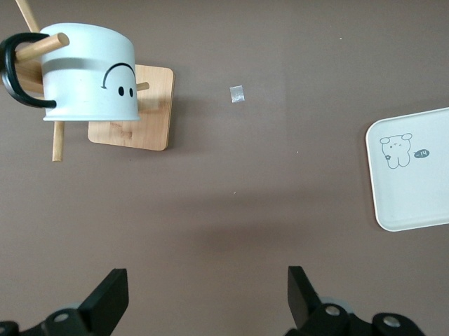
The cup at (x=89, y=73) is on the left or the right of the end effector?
left

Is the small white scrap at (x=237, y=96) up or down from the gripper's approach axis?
up

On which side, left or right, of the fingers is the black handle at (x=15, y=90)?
left

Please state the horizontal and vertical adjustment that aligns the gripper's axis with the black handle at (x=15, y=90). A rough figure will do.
15 cm to the left, 12 cm up

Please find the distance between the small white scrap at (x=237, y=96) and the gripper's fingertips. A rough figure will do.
41 cm

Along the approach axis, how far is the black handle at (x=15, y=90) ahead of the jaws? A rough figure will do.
5 cm

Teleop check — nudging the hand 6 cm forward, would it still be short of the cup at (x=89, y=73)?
yep

